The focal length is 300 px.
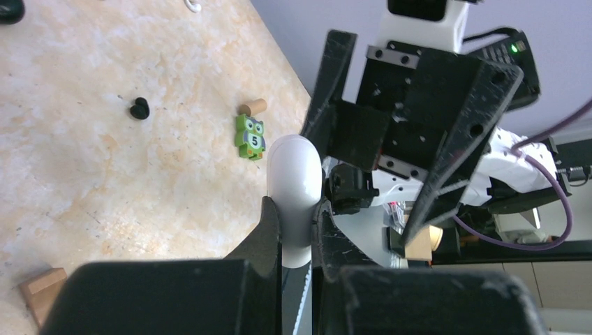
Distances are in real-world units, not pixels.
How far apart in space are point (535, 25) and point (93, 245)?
77.8 centimetres

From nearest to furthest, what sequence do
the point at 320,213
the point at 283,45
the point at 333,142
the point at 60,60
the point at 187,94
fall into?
1. the point at 320,213
2. the point at 333,142
3. the point at 60,60
4. the point at 187,94
5. the point at 283,45

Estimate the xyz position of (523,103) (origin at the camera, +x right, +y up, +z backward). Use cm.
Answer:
(18.7, 5.4, -25.1)

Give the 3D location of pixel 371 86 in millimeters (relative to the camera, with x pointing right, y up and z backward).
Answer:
(55, 63, -235)

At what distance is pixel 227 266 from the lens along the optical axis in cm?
4.1

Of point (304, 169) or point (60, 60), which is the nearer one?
point (304, 169)

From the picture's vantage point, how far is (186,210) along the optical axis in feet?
1.28

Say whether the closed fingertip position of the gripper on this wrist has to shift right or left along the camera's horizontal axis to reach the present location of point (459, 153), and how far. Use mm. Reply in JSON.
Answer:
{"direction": "right", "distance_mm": 92}

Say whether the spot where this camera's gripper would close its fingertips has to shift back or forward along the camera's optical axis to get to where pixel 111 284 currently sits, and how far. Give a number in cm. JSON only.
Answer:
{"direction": "back", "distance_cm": 11.8}

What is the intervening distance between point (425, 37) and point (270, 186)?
0.16 meters

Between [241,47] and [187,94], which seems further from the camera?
[241,47]

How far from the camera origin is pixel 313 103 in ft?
0.71

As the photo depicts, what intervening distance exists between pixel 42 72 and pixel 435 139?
0.36m

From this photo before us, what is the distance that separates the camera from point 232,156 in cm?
47.6

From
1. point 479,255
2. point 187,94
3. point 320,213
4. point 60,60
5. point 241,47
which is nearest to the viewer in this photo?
point 320,213

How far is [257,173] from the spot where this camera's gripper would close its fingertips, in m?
0.38

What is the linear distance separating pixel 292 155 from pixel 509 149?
0.38 metres

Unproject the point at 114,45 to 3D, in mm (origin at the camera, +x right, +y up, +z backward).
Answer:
(-221, 144, -354)

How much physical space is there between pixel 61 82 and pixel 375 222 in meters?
0.80

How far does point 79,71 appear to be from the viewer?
1.037 feet

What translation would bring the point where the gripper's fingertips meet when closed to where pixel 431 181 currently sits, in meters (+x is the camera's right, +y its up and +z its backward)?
(0.074, 0.011, -0.022)

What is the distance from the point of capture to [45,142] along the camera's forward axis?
280 millimetres

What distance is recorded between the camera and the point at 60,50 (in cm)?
30.5

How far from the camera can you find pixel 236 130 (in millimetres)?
497

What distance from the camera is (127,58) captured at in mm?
364

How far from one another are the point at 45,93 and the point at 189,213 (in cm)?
19.6

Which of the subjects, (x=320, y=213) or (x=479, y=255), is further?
(x=479, y=255)
